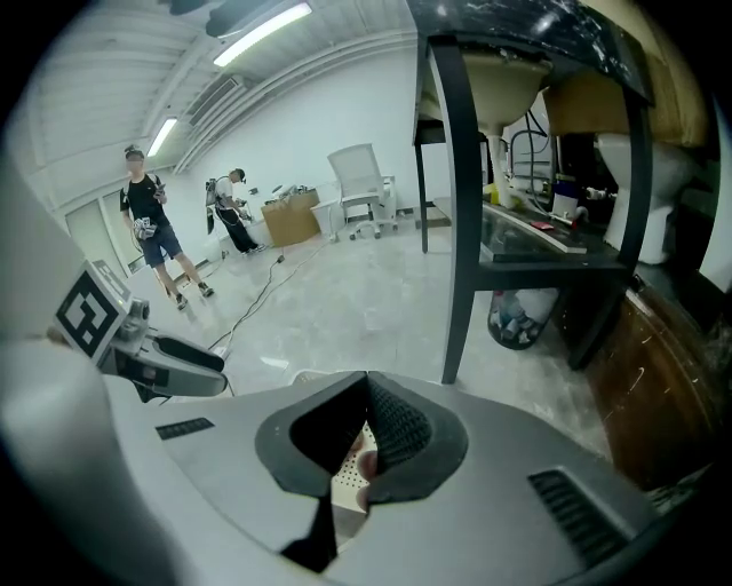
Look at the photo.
The estimated depth of pixel (247, 219) from the camera is 2.51 m.
The estimated depth of pixel (383, 127) from the camera is 1.99 m.
The estimated depth of pixel (229, 255) from the camera is 2.96 m.
